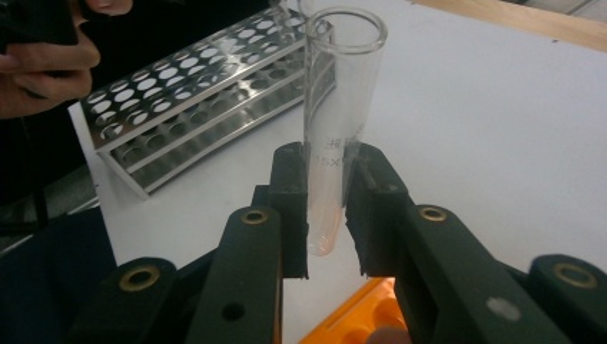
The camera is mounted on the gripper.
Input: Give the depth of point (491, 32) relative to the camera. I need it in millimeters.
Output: Point (491, 32) lies at roughly 379 millimetres from the camera.
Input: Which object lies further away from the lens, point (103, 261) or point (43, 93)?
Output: Seen from the camera, of point (103, 261) and point (43, 93) the further one is point (103, 261).
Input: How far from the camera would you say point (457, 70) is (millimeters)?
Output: From the lens, point (457, 70) is about 343 millimetres away.
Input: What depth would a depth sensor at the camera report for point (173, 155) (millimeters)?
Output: From the viewpoint of this photo, point (173, 155) is 307 millimetres away.
